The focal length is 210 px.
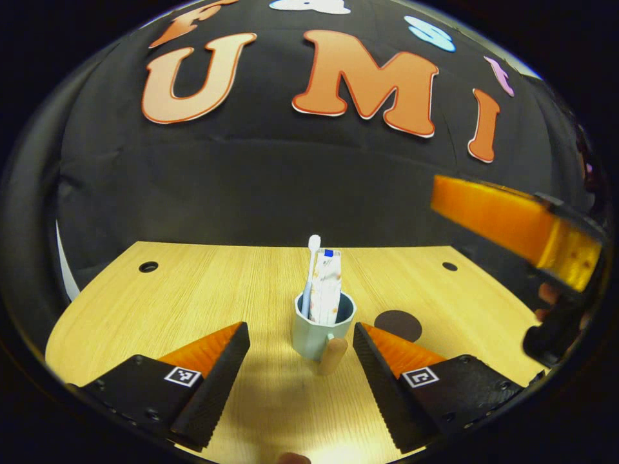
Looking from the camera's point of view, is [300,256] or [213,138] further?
[300,256]

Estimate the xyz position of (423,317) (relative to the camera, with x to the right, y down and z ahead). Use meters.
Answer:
(0.242, 0.200, 0.349)

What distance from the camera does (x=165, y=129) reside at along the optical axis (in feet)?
1.165

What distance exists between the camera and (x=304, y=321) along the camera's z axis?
0.227m

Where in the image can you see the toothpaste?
[329, 290]

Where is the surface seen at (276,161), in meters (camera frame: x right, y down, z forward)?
(-0.074, -0.186, 0.449)

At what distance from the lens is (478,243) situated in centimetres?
69.5

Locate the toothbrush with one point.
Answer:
(310,270)

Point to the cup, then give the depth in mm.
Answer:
(313, 334), 226 mm

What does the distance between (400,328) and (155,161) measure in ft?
2.328

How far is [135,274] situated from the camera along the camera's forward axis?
371 mm

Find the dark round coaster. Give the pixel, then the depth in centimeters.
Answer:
[397, 325], 33.0 centimeters

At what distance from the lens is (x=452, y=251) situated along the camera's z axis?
661 millimetres

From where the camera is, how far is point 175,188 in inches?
17.47

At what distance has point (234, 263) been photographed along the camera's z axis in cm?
48.9

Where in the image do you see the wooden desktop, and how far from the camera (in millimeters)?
[198, 296], 355 millimeters

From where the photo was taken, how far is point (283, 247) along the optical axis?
582 millimetres

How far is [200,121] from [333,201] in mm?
404

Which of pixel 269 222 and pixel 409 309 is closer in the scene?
pixel 409 309

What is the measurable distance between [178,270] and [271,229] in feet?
0.900

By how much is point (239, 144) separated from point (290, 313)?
42.3 centimetres
